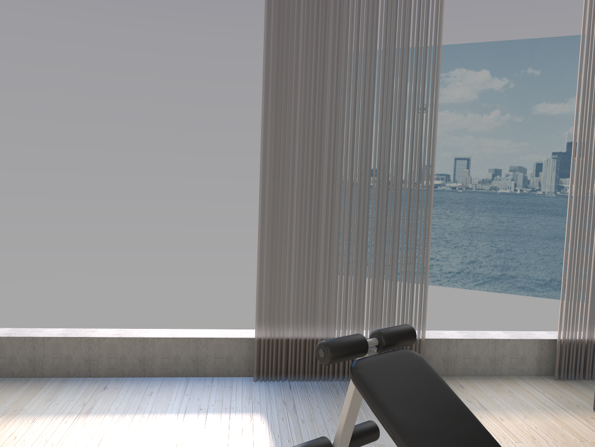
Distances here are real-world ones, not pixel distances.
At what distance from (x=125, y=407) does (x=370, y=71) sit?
96.3 inches

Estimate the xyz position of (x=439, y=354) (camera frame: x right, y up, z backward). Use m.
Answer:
(0.96, -0.88, -3.47)

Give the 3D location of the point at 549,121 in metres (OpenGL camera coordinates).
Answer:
(14.20, 5.72, -29.06)

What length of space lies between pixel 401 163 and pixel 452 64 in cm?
3048

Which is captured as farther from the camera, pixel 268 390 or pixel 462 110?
pixel 462 110

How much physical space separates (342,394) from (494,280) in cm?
3000

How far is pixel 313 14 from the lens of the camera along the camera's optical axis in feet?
10.3

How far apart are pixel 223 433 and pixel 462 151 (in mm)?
30755

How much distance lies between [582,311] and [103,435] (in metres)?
3.05

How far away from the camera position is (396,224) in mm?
3286

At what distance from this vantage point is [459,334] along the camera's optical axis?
3.56 m

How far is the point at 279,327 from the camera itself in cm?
326

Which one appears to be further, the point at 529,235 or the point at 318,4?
the point at 529,235

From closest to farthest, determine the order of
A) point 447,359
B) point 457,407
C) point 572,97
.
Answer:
point 457,407, point 447,359, point 572,97

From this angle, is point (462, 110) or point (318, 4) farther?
point (462, 110)

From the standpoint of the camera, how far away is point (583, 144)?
3.37 meters

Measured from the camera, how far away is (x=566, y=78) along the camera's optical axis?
93.8 feet

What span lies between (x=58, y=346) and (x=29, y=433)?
758 millimetres

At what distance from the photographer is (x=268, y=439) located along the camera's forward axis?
255cm

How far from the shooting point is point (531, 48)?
1149 inches

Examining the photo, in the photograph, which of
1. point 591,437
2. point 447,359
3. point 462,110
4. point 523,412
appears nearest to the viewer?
point 591,437

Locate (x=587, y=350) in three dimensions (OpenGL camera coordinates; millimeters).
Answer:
(1970, -864, -3505)

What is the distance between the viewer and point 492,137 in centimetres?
3032
